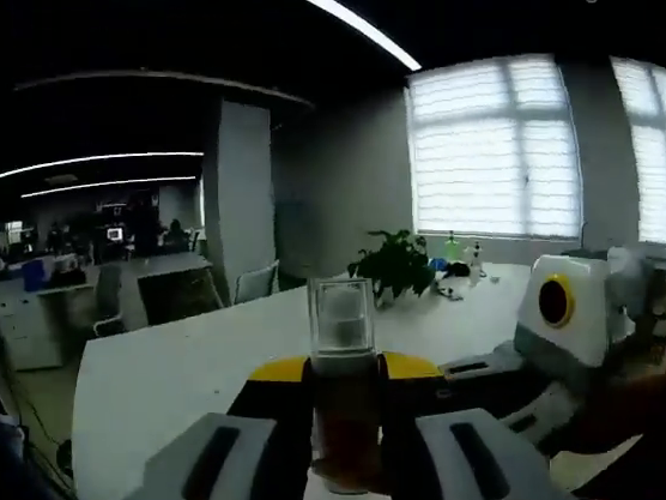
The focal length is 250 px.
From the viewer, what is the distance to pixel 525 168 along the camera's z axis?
5.676 feet

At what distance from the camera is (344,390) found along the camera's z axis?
104 mm

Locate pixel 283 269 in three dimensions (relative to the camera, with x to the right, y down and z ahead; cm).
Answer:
(-82.5, 32.0, 415.0)

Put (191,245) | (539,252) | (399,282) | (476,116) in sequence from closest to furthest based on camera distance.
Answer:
(399,282) → (539,252) → (476,116) → (191,245)

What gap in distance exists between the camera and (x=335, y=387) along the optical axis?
0.343 ft

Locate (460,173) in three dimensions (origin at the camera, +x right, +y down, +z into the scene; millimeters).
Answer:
(1254, -749, 2191)

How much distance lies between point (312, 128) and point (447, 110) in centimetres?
195.3

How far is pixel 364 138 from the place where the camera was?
282.2 centimetres

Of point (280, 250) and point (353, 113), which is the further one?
point (280, 250)

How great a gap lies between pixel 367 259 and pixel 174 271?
197.3 centimetres

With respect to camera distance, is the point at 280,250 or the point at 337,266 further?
the point at 280,250

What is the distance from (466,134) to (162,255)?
389.5 cm

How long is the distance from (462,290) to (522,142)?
5.454 ft

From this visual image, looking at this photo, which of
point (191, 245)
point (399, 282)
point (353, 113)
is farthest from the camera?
point (191, 245)

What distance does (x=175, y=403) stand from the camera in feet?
1.578

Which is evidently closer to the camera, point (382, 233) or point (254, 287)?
point (382, 233)

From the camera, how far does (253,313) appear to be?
1.113 metres

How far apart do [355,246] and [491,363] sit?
3.015m

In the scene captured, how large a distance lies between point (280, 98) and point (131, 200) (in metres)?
3.932

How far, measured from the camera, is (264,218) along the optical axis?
320.0 cm

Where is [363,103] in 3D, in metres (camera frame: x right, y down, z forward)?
(0.363, -1.808, 2.756)

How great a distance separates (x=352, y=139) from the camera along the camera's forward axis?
9.635 feet

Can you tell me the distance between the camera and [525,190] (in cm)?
177.7
